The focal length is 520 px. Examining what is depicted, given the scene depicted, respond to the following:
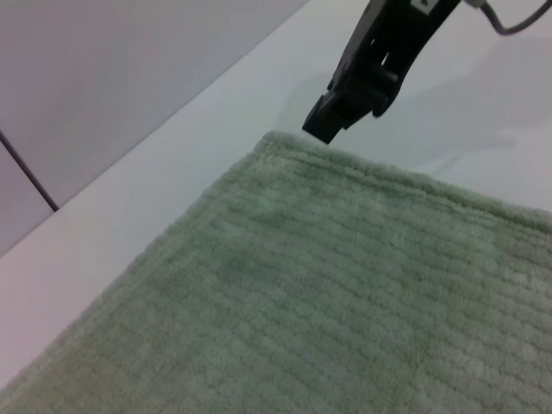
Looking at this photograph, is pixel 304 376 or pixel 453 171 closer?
pixel 304 376

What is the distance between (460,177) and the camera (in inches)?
12.91

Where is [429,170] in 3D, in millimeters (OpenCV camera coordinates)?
(102, -25, 338)

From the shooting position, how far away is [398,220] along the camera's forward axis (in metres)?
0.309

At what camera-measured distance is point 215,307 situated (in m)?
0.294

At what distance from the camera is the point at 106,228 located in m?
0.367

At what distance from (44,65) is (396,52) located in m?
0.230

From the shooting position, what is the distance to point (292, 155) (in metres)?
0.367

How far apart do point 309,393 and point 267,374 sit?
0.023 metres

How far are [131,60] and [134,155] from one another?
73 mm

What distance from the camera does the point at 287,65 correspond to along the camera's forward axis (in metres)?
0.460

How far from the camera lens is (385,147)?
0.362 meters

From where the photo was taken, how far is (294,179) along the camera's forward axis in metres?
0.351

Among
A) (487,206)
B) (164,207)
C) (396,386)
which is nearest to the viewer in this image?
(396,386)

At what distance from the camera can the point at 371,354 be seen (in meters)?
0.257

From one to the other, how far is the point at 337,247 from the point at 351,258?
0.011 m

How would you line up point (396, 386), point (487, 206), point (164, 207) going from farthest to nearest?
point (164, 207), point (487, 206), point (396, 386)

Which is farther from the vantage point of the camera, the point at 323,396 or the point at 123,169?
the point at 123,169

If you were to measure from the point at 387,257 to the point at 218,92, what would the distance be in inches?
9.23

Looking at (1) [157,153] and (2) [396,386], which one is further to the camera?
(1) [157,153]

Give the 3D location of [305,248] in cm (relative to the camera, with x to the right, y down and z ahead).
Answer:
(2.1, 2.3, 31.0)

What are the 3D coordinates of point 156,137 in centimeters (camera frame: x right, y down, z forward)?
(-9.3, -5.9, 43.1)

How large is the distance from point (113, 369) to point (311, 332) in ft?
0.350
